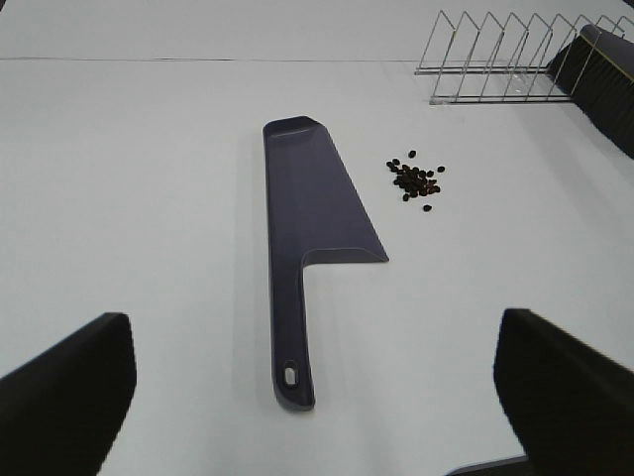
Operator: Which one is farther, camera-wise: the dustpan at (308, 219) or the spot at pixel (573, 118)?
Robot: the spot at pixel (573, 118)
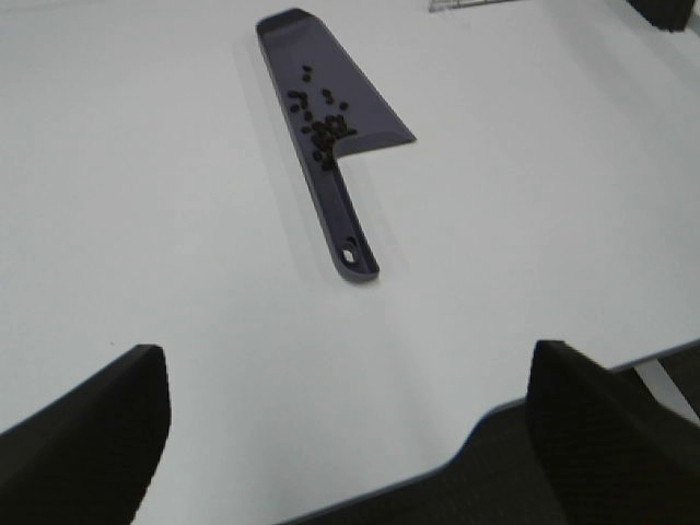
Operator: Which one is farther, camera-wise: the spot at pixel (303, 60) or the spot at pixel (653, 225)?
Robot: the spot at pixel (303, 60)
